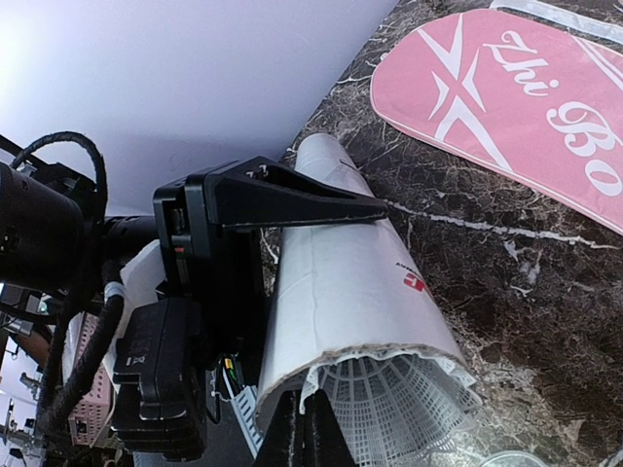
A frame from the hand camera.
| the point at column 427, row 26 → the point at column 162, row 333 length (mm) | 519 |
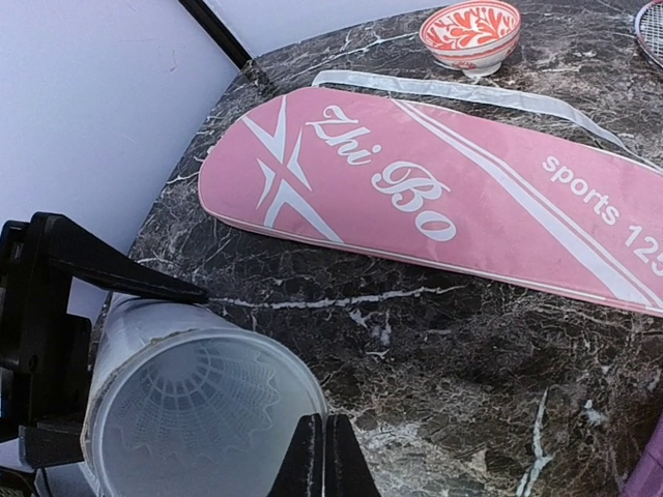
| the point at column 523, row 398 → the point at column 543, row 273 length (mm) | 84 |
